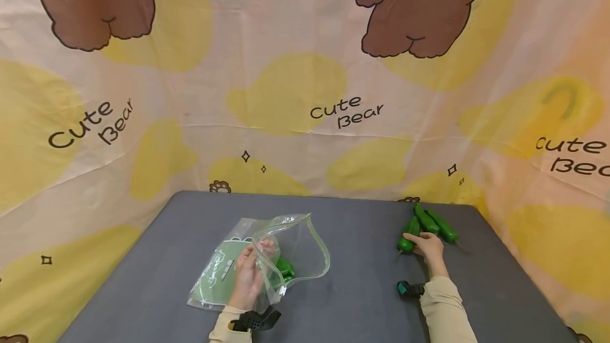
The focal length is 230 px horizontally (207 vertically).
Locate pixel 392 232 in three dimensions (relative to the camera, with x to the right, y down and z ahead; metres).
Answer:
(0.250, 0.196, 0.658)

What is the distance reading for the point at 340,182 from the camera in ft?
2.398

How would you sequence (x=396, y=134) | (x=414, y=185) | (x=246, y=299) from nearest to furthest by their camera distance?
(x=246, y=299)
(x=396, y=134)
(x=414, y=185)

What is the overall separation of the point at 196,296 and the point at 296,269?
22.4 centimetres

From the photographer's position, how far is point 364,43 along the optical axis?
0.485m

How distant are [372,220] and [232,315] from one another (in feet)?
1.538

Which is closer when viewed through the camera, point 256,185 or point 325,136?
point 325,136

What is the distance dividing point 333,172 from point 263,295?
409 millimetres

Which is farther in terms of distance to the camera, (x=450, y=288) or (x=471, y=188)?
(x=471, y=188)

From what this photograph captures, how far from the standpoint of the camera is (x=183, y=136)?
2.174 feet

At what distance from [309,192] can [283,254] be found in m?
0.254

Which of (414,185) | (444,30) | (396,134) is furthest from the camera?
(414,185)

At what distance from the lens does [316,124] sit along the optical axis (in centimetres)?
60.8

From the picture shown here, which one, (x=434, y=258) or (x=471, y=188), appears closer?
(x=434, y=258)

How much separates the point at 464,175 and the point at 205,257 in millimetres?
797

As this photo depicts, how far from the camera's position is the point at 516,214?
1.960 feet

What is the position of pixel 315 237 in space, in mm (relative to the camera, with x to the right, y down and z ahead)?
(21, 152, 479)

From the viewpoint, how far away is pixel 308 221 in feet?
1.554

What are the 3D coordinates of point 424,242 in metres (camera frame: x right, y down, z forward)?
(0.289, 0.191, 0.553)

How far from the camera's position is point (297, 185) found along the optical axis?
74.9 centimetres

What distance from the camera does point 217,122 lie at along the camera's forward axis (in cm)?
63.1

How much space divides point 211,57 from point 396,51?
41.3 centimetres

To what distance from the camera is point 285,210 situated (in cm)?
73.7
